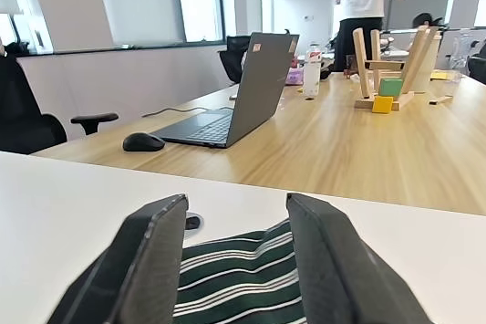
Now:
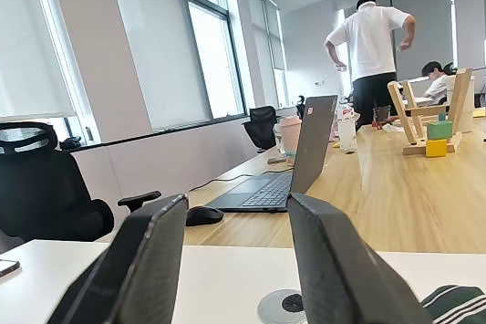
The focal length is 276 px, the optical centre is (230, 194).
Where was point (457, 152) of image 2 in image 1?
[400, 111]
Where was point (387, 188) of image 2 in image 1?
[322, 137]
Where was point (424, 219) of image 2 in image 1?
[335, 167]
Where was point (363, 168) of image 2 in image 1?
[313, 115]
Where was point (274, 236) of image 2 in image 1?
[204, 169]
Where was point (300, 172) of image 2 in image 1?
[240, 111]
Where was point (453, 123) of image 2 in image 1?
[404, 82]
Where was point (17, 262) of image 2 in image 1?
out of view
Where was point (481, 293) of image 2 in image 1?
hidden
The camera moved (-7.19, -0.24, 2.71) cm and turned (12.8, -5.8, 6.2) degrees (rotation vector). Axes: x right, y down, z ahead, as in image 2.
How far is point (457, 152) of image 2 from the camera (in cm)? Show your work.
In image 1: (400, 111)
Lens distortion: small
Without the rotation = (400, 111) rotated by (-12.8, 5.8, -6.2) degrees = (424, 152)
Parallax in x = 424 − 457 = -33 px
Pixels from centre = 424 − 230 = 194 px
Depth = (focal length × move right − pixels from centre × move ahead) ÷ parallax = (276 × (-7.19) − 194 × 2.71) ÷ (-33) = (-1984.44 − 525.74) ÷ (-33) = -2510.18 ÷ (-33) = 76.1 cm
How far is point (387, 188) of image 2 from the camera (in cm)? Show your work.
In image 1: (322, 137)
Lens distortion: small
Without the rotation = (322, 137) rotated by (-12.8, 5.8, -6.2) degrees = (348, 187)
Parallax in x = 348 − 387 = -39 px
Pixels from centre = 348 − 230 = 118 px
Depth = (focal length × move right − pixels from centre × move ahead) ÷ parallax = (276 × (-7.19) − 118 × 2.71) ÷ (-39) = (-1984.44 − 319.78) ÷ (-39) = -2304.22 ÷ (-39) = 59.1 cm
